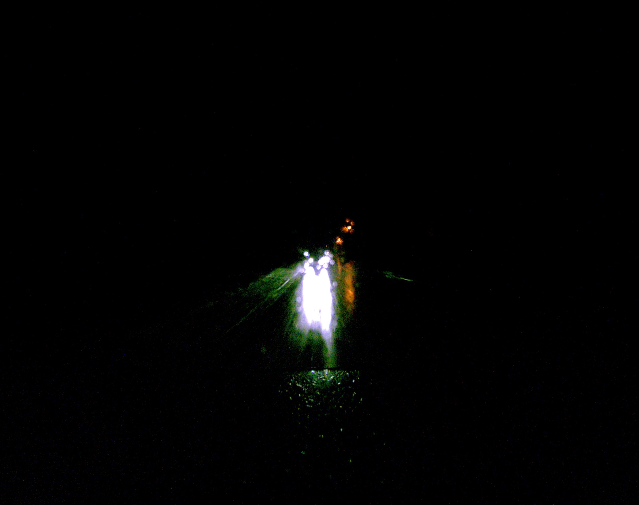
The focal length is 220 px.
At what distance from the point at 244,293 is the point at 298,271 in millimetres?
9922

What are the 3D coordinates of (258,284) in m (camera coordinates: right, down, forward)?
(-3.17, 1.52, 11.48)

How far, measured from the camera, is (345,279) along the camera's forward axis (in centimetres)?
1402

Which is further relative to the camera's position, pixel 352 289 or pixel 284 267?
pixel 284 267

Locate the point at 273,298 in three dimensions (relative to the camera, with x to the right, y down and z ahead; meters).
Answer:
(-1.82, 1.65, 8.58)

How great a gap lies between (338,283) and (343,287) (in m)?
1.13

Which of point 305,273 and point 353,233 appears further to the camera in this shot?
point 353,233

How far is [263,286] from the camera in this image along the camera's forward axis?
11018 millimetres

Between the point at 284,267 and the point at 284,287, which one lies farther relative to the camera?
the point at 284,267

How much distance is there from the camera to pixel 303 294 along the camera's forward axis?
926 centimetres

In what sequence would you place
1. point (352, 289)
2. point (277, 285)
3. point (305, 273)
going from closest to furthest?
1. point (352, 289)
2. point (277, 285)
3. point (305, 273)

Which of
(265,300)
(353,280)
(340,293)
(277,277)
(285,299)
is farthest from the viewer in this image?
(277,277)

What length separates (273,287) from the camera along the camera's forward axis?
10633mm

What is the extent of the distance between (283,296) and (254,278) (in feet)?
19.3

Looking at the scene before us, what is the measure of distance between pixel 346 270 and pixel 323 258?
651 cm

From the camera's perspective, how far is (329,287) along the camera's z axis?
10.9 metres

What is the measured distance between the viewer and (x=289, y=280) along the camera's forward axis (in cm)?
1335

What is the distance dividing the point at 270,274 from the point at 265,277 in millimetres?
1878

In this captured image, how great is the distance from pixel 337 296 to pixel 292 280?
572 centimetres

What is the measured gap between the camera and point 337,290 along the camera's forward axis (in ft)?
33.6

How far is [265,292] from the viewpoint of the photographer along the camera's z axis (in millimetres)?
9306

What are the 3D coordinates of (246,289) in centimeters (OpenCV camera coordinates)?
(-330, 151, 993)

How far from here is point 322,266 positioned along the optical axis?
1084 inches
